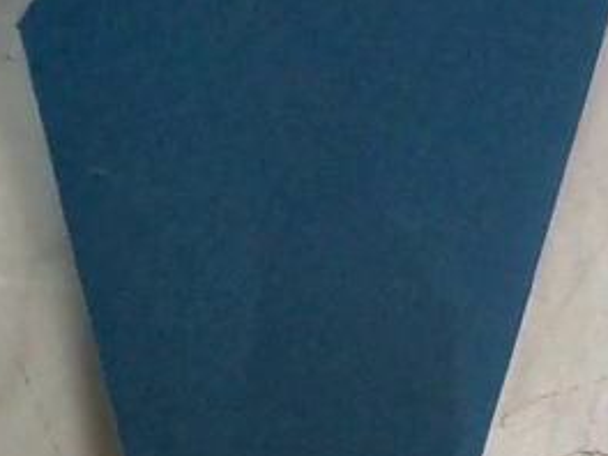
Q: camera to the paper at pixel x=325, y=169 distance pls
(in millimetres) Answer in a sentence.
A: Relative to the camera, the paper at pixel x=325, y=169 sits at a depth of 76 millimetres.
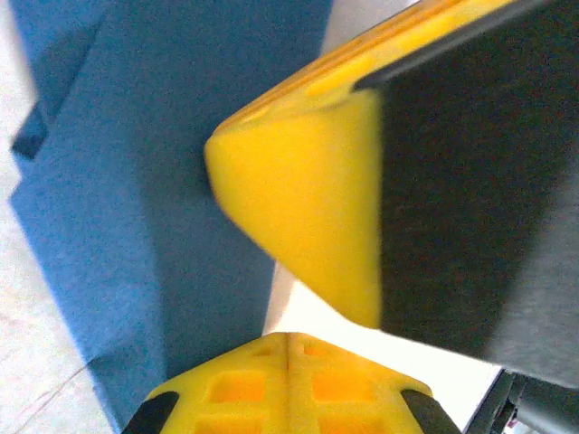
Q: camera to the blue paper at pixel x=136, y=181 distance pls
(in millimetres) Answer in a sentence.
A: Relative to the camera, the blue paper at pixel x=136, y=181 sits at a depth of 61 millimetres.
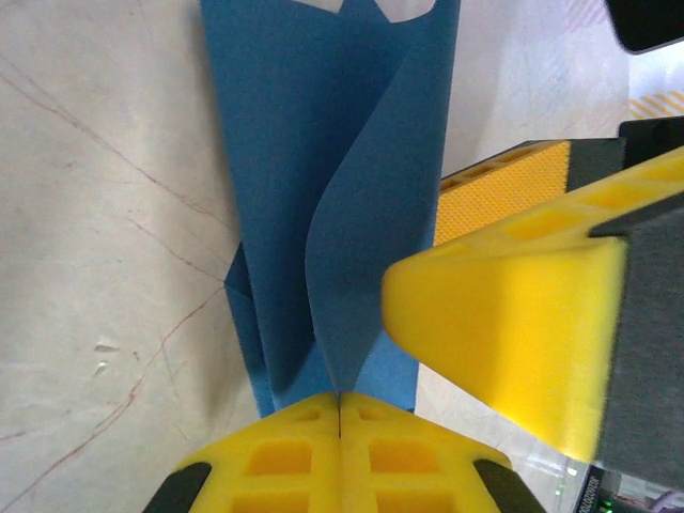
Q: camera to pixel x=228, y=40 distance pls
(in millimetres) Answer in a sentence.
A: Relative to the camera, pixel x=228, y=40 sits at a depth of 81 millimetres.
